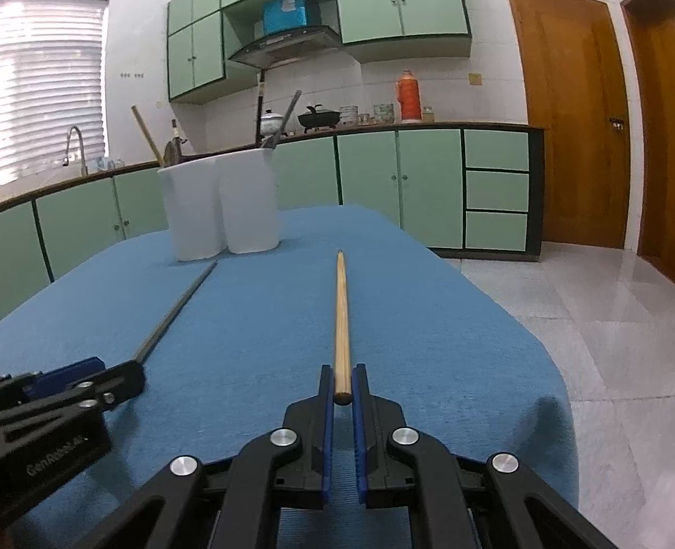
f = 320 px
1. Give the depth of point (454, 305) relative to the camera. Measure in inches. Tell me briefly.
About 8.2 in from the camera.
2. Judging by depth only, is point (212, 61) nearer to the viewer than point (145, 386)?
No
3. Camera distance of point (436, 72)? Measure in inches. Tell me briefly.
Roughly 75.1 in from the viewpoint.
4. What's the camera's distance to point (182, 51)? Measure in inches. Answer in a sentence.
I'd say 78.1 in.
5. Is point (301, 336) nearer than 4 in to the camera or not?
No
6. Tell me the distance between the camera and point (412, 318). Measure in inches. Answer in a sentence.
It's about 7.9 in away.
